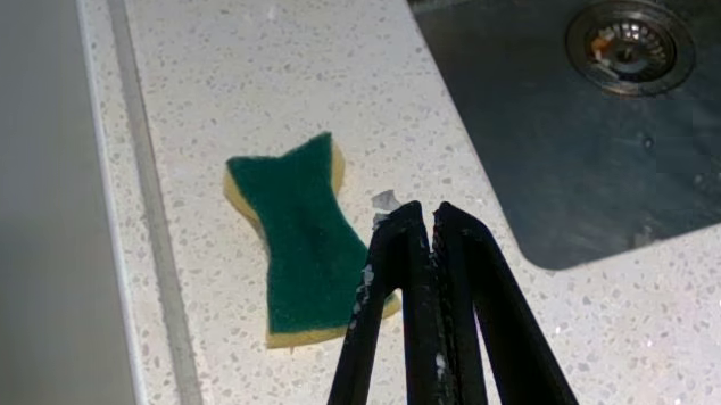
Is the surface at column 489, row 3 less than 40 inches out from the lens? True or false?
true
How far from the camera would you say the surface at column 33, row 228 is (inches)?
around 10.0 inches
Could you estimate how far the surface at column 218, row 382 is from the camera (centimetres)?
around 34.1 centimetres
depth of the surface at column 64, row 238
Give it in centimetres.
around 28.0 centimetres
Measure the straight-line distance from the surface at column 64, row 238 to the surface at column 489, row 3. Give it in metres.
around 0.571 metres
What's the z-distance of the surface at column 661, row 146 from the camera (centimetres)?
around 65.8 centimetres
